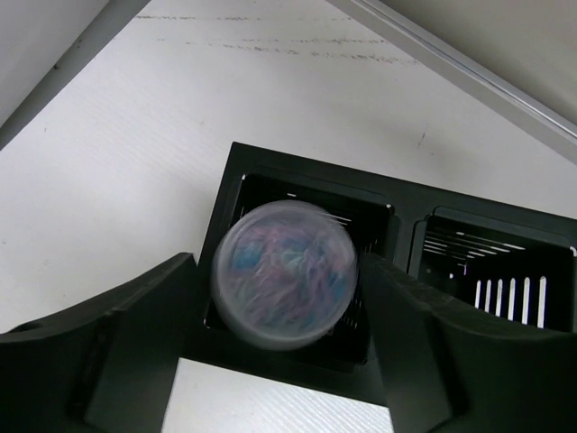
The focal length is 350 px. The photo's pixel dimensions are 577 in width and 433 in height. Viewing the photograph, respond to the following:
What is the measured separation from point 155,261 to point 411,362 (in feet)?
0.822

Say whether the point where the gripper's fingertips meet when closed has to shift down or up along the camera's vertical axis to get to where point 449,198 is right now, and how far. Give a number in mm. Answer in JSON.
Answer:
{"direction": "up", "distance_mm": 28}

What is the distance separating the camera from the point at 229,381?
10.91 inches

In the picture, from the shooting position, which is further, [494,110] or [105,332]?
[494,110]

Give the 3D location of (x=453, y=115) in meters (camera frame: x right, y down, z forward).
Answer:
(0.152, -0.099, 0.327)

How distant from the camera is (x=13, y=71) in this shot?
351 mm

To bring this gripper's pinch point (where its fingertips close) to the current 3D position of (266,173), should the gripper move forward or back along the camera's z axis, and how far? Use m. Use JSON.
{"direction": "forward", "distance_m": 0.026}

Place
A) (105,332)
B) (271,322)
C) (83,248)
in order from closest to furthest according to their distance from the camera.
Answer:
(105,332)
(271,322)
(83,248)

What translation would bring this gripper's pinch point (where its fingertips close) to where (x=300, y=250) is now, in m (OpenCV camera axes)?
(0.010, -0.004, 0.003)

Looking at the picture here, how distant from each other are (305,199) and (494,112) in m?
0.250

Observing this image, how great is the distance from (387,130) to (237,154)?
19.2 centimetres

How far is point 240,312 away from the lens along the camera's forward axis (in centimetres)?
15.1

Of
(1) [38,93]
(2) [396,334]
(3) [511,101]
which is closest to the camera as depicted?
(2) [396,334]

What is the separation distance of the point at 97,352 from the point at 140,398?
29mm

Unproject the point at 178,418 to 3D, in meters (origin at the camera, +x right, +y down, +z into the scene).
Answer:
(-0.087, 0.152, 0.271)

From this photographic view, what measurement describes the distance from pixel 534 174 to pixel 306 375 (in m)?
0.289

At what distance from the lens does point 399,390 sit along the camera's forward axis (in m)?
0.100

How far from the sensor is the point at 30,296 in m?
0.288

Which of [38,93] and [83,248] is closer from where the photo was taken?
[83,248]

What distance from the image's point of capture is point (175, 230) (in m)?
0.300

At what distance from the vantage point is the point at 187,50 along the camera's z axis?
1.098ft

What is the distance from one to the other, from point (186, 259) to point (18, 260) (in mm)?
243

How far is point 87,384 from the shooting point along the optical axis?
0.236 feet

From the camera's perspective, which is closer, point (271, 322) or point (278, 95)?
point (271, 322)

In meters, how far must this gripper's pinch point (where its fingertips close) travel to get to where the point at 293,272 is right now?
0.009

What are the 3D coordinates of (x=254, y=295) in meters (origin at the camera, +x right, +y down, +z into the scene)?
(-0.015, 0.031, 0.150)

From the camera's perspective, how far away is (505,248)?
195mm
